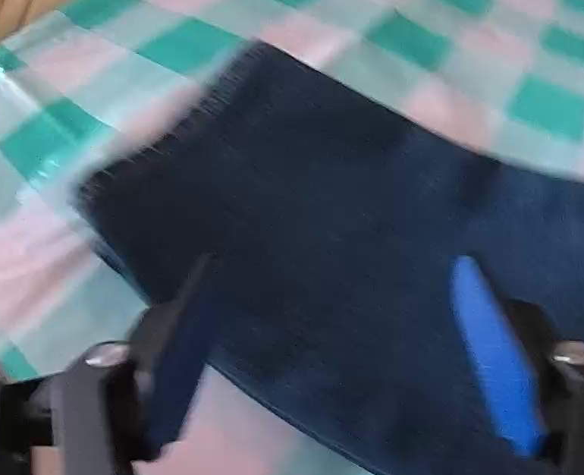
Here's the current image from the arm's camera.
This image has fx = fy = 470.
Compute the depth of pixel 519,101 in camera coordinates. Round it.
About 28 centimeters.
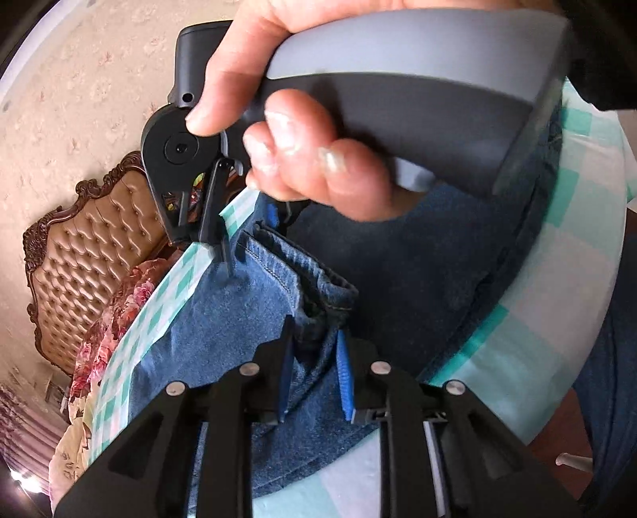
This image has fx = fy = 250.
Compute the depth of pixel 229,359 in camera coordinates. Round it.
About 16 centimeters.
